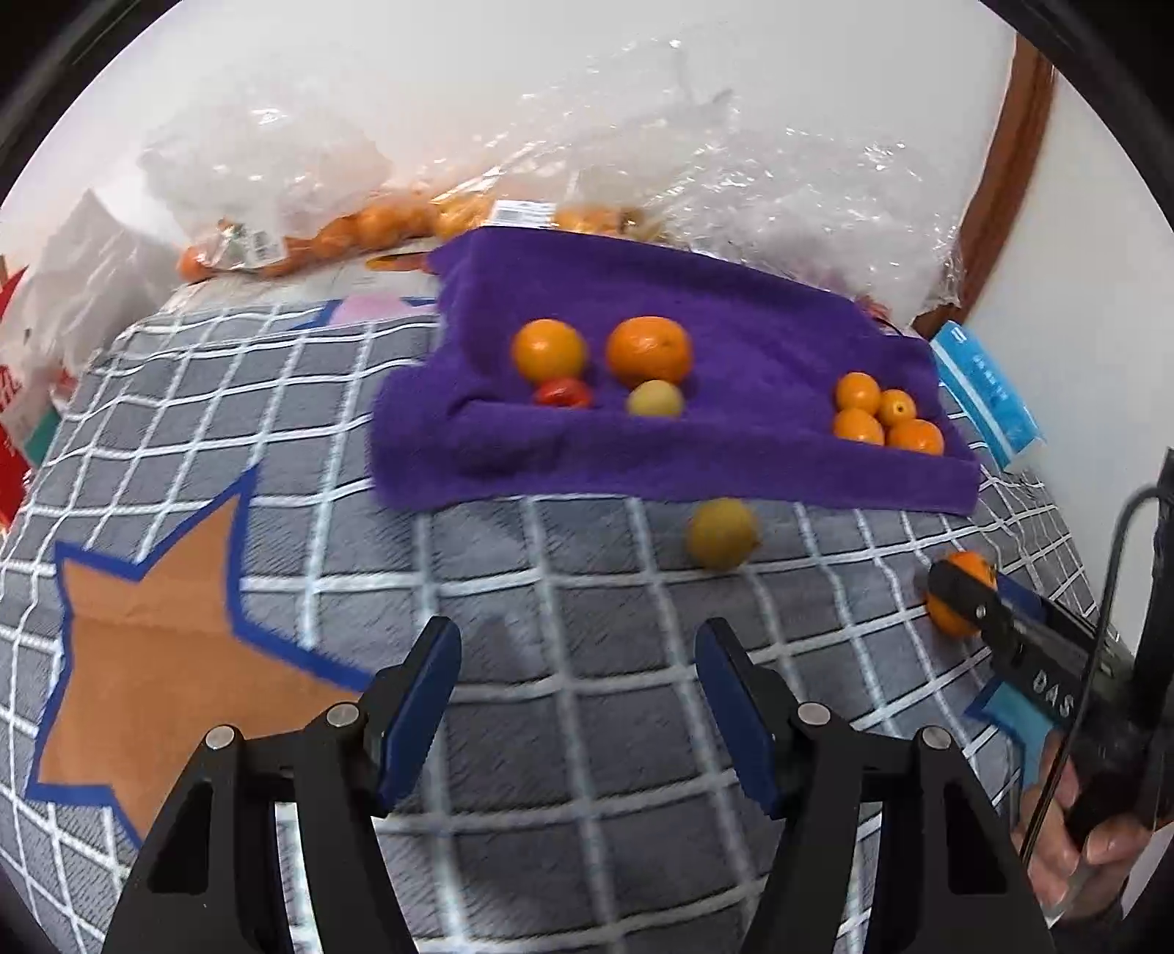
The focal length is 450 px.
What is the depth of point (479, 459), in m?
0.150
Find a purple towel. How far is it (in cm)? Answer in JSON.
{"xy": [458, 428], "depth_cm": 14.1}
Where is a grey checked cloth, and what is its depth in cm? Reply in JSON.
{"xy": [577, 809], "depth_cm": 10.4}
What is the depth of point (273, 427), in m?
0.170
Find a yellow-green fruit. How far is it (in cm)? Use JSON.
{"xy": [723, 528], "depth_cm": 15.9}
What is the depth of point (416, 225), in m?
0.314
